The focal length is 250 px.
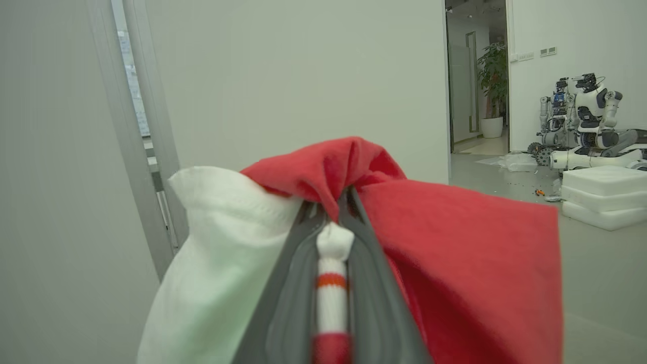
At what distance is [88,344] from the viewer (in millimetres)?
399

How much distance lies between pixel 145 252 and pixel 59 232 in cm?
12.7

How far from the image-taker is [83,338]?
1.291 ft

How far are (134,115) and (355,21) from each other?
1.983ft

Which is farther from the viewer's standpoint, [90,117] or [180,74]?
[180,74]

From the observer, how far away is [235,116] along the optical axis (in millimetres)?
526

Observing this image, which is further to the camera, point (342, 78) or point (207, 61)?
point (342, 78)

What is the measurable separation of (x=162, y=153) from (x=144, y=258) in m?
0.19

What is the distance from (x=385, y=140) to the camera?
2.616 feet

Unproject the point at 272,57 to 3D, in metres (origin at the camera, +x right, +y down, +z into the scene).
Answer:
(-0.117, -0.273, 0.570)

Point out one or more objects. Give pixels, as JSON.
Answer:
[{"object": "garment", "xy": [454, 263]}]

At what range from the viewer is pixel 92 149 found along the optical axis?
1.282ft

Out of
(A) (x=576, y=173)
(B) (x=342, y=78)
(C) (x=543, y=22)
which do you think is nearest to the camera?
(B) (x=342, y=78)

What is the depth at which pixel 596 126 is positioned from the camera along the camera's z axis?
6.802ft

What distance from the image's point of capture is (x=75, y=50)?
0.37 meters

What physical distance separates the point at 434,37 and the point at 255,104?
681 mm

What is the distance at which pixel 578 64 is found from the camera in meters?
2.62

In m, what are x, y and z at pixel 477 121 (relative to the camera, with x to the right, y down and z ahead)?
(2.734, -0.942, 4.318)
